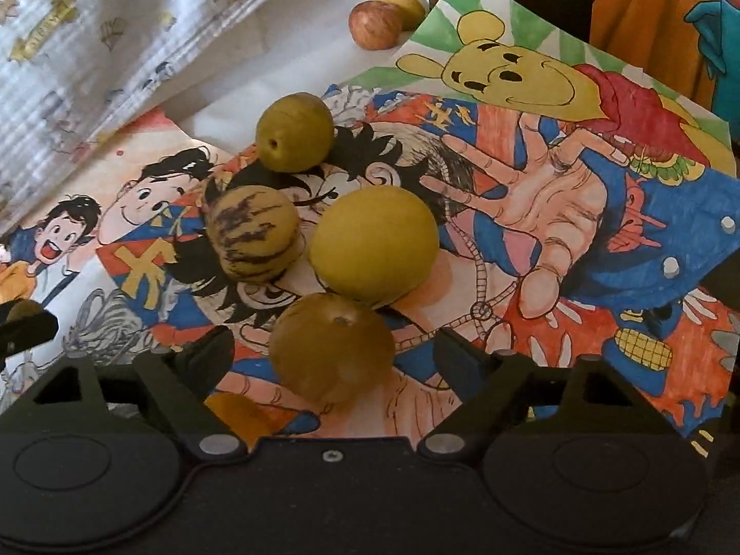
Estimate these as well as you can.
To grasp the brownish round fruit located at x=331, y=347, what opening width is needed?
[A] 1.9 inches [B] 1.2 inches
A

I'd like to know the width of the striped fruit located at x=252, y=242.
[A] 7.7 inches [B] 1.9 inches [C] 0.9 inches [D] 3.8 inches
B

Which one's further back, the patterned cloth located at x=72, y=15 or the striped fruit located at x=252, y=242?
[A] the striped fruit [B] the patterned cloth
B

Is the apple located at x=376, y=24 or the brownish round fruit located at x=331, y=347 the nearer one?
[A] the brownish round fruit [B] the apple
A

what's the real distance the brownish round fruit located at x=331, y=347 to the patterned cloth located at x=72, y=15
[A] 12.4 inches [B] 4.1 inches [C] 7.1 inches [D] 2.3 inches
A

